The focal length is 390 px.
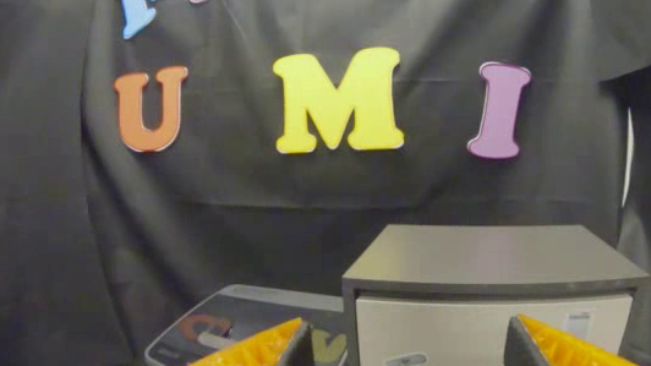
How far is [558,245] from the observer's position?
52.6 centimetres

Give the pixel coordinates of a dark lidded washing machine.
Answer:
(262, 317)

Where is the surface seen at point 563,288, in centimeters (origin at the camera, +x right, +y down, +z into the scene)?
(26.7, 14.6, 38.0)

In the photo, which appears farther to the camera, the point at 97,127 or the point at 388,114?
the point at 97,127

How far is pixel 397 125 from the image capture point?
1.039m

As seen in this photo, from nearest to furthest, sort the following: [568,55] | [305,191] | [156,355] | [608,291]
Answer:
[608,291], [156,355], [568,55], [305,191]

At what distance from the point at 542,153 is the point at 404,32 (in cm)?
54.2

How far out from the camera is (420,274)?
0.457 metres

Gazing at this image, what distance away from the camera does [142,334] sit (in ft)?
4.406

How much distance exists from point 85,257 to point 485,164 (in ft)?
4.844

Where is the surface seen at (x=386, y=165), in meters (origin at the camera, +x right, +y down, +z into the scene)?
(0.163, -0.053, 1.062)

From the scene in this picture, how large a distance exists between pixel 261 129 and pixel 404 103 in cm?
43.1

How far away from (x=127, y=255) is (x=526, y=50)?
156.1 cm

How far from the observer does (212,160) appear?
4.027ft

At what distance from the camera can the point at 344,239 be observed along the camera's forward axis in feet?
3.707

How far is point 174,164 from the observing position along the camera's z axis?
4.197 ft

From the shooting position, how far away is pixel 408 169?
1.045 m

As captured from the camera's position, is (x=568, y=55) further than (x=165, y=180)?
No
